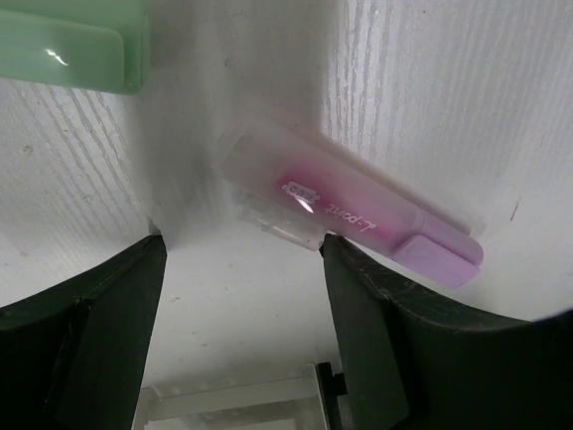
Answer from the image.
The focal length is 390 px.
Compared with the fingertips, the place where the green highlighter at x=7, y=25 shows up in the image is higher.
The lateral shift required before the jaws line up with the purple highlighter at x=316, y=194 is 25 mm to the right.
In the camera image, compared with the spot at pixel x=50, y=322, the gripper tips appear higher.
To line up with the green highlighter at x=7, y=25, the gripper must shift left.
